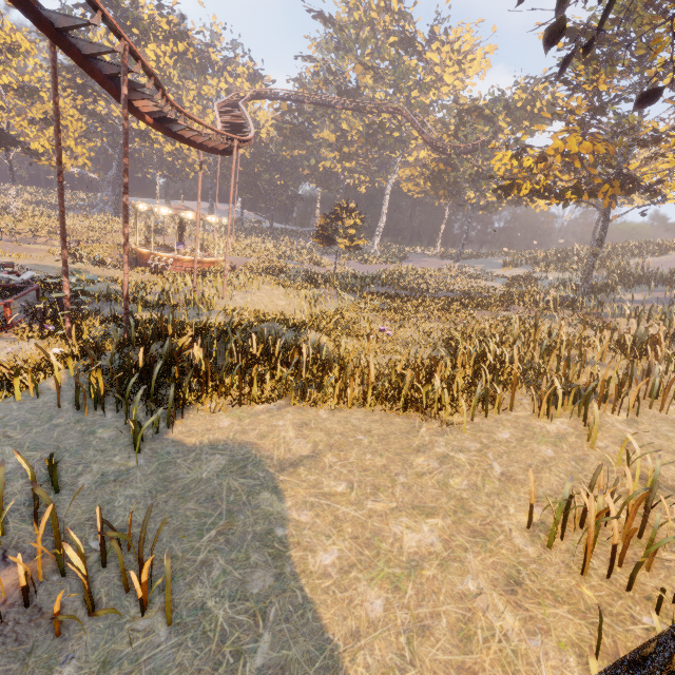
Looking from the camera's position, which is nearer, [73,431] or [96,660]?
[96,660]

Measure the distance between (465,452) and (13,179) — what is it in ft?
172

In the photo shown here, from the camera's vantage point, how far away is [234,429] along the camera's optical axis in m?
7.71

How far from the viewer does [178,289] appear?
2236 centimetres

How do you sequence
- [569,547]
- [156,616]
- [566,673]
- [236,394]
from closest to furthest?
[566,673] < [156,616] < [569,547] < [236,394]

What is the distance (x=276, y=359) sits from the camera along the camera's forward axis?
35.6ft

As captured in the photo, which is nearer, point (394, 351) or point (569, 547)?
point (569, 547)

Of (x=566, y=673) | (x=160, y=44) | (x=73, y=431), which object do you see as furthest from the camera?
(x=160, y=44)

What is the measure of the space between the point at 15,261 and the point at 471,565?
31.0 meters

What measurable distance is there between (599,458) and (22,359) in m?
16.0

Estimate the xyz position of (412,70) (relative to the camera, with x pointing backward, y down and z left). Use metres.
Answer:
(-49.62, -39.31, -11.09)

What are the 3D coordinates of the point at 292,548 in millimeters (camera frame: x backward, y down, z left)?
(-4949, 3101, 657)

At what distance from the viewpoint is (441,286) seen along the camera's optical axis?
1163 inches

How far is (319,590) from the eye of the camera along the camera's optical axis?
4379 millimetres

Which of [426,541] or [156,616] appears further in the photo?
[426,541]

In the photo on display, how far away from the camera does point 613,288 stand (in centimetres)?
2364

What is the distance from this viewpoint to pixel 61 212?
1104 centimetres

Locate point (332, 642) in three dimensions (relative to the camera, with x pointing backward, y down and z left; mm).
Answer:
(-3812, 3449, 54)

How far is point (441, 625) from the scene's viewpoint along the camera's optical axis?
3.97m

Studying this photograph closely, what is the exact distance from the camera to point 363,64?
1847 inches

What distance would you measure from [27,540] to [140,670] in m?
2.57

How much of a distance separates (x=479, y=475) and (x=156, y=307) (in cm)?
1876

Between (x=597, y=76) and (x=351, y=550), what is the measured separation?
2589 centimetres
